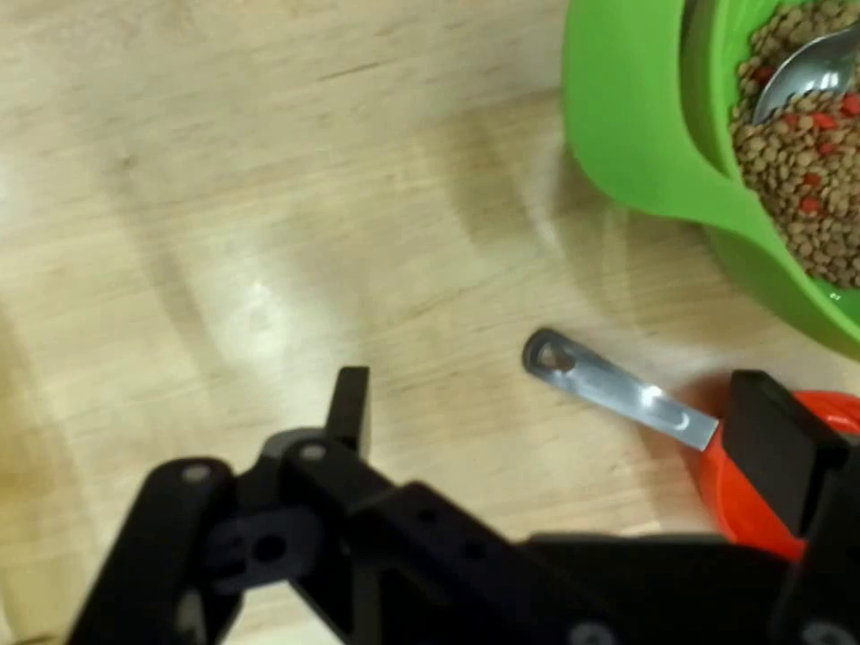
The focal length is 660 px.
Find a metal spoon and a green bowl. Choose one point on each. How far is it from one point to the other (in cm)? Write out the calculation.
Metal spoon: at (815, 72), depth ~ 25.3 cm
Green bowl: at (632, 117), depth ~ 18.3 cm
Offset across the image ~ 10.0 cm
Depth offset = 25.3 - 18.3 = 7.0 cm
Total distance = sqrt(offset across the image**2 + depth offset**2) = sqrt(10.0**2 + 7.0**2) = 12.2 cm
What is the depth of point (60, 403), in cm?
26.2
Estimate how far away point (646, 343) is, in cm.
26.9
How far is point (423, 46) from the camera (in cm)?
26.1
